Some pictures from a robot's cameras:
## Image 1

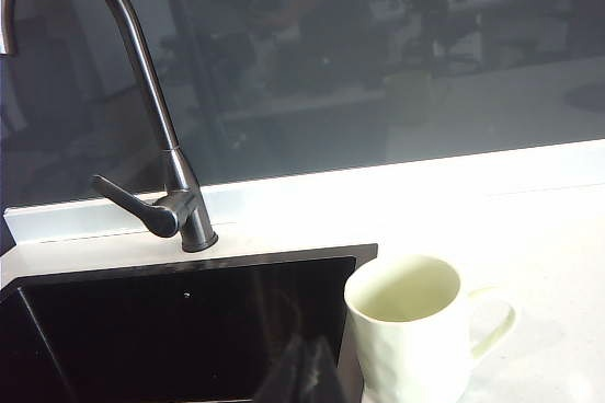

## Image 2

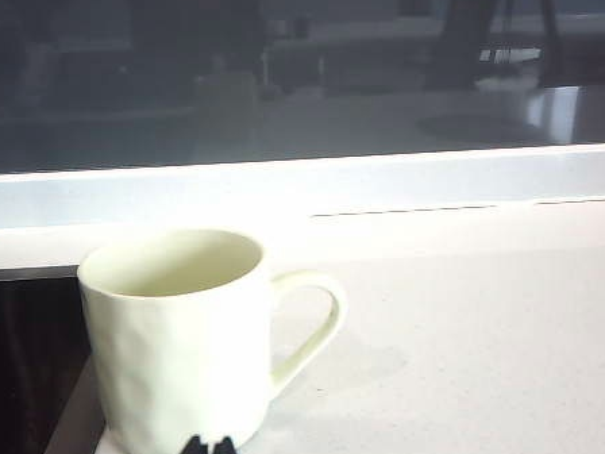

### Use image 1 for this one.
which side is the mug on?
Right.

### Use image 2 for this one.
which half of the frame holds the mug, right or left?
Left.

